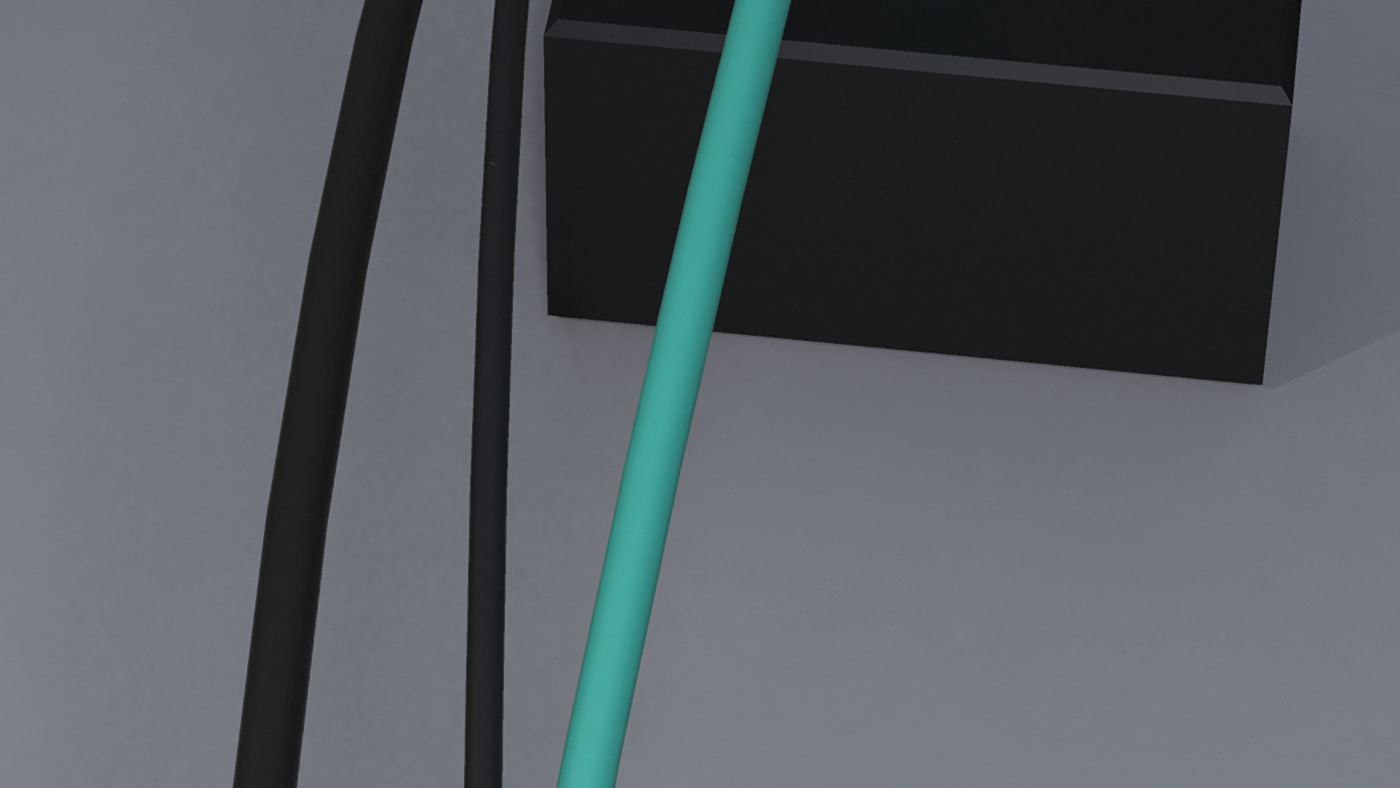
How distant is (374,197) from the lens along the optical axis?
1.988ft

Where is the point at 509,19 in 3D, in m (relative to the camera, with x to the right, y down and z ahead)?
(-0.021, -0.041, 0.619)

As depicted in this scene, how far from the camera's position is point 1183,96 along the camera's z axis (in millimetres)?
857

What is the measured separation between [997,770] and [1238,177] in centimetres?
10.2

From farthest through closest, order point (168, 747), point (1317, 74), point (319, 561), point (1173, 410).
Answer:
1. point (1317, 74)
2. point (1173, 410)
3. point (168, 747)
4. point (319, 561)

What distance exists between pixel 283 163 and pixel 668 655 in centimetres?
13.0

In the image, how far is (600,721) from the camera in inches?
22.13

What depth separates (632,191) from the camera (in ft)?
2.905

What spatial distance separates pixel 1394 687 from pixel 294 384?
306mm

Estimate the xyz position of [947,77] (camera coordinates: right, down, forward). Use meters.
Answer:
(0.038, -0.049, 0.861)

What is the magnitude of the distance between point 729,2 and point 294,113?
0.349 feet

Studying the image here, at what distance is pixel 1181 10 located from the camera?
2.849 feet

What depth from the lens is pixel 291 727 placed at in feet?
1.841

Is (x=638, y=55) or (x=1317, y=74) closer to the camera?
(x=638, y=55)

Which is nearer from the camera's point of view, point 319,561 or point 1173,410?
point 319,561

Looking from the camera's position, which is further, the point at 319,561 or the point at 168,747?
the point at 168,747

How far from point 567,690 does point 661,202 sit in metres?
0.085

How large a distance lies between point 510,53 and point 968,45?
255 millimetres

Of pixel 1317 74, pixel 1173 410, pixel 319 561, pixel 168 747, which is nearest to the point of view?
pixel 319 561

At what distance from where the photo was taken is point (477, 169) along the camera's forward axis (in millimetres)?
935

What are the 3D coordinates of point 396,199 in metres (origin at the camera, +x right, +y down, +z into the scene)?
(-0.050, -0.032, 0.929)

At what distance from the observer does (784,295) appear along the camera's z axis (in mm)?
897

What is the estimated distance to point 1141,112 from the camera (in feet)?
2.822
